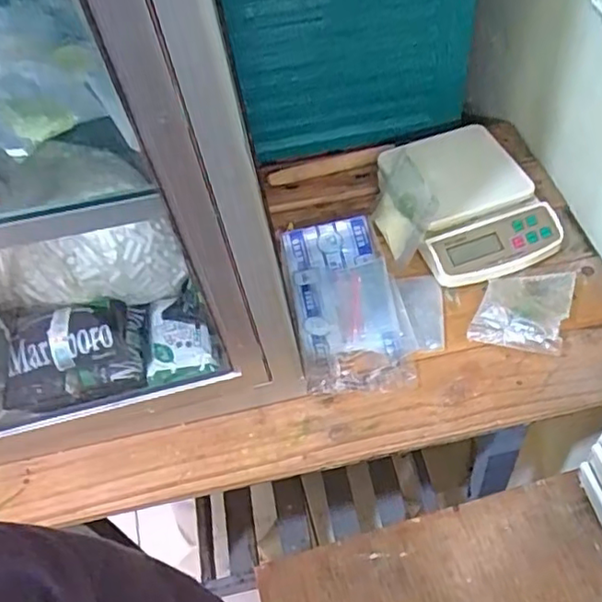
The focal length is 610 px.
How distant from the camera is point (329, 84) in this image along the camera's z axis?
2.740 feet

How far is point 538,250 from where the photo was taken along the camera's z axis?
2.219 ft

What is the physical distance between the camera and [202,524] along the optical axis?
1069mm

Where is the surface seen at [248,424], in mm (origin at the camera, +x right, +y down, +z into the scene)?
(-52, 127, 614)

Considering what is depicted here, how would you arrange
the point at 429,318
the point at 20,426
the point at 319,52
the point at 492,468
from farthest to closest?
the point at 319,52 > the point at 492,468 > the point at 429,318 > the point at 20,426

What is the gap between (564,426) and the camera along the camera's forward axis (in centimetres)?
92.7

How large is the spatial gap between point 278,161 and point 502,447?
0.485m

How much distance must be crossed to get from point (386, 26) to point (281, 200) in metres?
0.253

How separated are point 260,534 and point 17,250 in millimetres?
644

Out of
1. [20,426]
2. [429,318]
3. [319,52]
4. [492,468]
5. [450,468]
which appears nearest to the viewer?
[20,426]

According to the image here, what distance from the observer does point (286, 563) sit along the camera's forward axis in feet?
1.952

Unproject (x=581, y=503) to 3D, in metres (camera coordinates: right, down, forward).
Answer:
(0.290, 0.209, 0.587)

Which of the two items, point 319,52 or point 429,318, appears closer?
point 429,318

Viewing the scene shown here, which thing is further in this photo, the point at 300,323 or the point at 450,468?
the point at 450,468

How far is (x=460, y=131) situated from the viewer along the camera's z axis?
768 mm

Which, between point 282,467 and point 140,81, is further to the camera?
point 140,81

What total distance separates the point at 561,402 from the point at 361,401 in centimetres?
20.2

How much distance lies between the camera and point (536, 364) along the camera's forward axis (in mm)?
613

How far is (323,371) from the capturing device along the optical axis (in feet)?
2.037

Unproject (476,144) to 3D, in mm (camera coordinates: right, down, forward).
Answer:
(212, -184, 746)

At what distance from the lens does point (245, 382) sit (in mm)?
594

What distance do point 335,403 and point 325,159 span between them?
0.380 meters

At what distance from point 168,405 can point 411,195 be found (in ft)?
1.140
